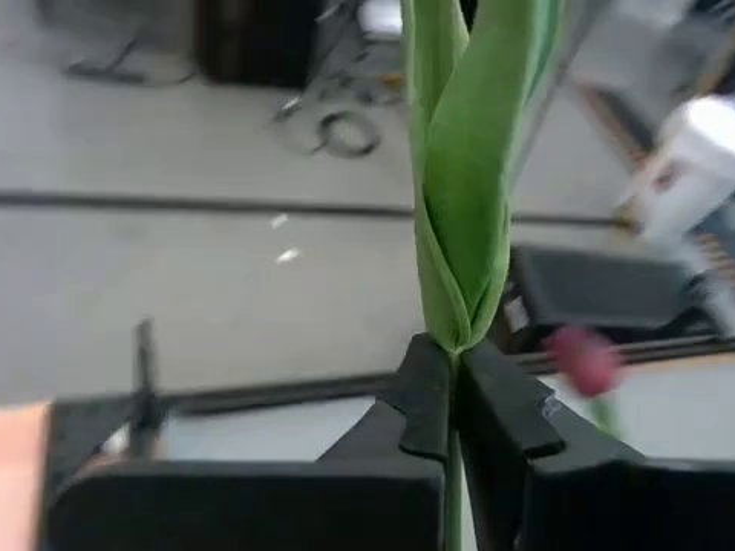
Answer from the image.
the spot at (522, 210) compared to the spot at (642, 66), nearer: the spot at (522, 210)
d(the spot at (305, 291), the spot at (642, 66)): 3.9m
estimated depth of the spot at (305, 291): 1.7m
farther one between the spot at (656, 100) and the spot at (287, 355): the spot at (656, 100)
